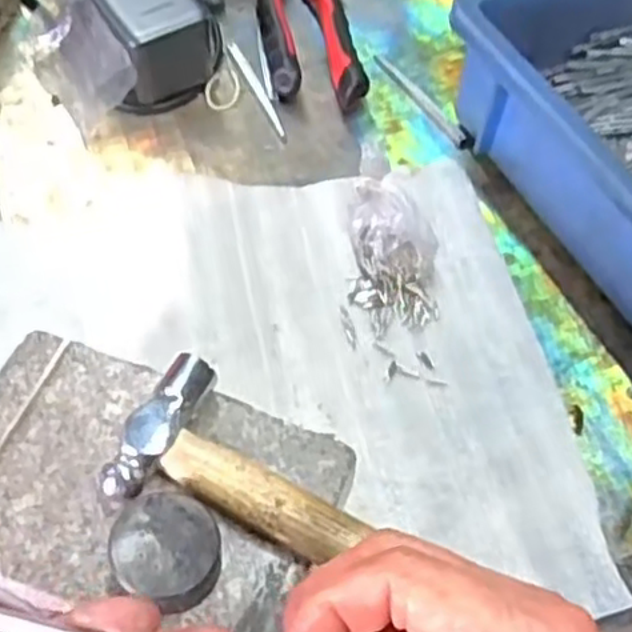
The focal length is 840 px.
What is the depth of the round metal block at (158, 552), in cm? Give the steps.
Endpoints: (165, 489), (165, 615)
Actual size ≈ 4.4 cm
Apparent size = 615 - 489 = 126 px
Depth = focal length · actual size / apparent size = 840 · 4.4 / 126 = 29.3 cm
